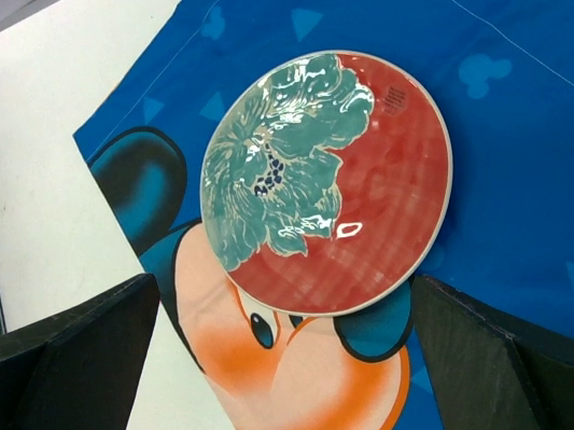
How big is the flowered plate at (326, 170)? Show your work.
True size ≈ 21.2 cm
Opposite edges: (326, 52), (326, 314)
Size in pixels = 314 − 52 = 262 px
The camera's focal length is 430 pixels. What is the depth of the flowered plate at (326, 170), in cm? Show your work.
Distance from the camera = focal length × true size / size in pixels = 430 × 21.2 / 262 = 34.8 cm
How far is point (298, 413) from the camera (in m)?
0.343
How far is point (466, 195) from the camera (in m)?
0.306
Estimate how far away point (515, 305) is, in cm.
28.3
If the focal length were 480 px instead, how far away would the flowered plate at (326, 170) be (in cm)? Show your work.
Distance from the camera = focal length × true size / size in pixels = 480 × 21.2 / 262 = 38.8 cm
